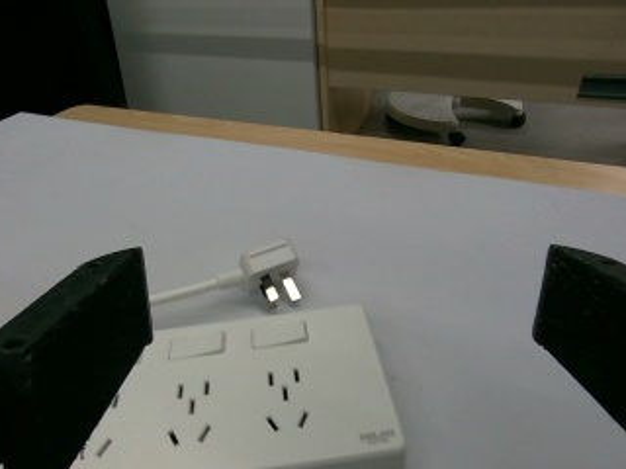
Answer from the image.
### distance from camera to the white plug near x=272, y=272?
That's 270 mm.

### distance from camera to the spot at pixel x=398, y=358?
That's 241 mm.

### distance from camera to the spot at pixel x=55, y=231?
That's 359 mm.

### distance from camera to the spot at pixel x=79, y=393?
That's 69 mm.

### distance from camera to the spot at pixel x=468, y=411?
That's 214 mm.

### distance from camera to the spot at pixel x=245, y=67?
That's 1513 mm.

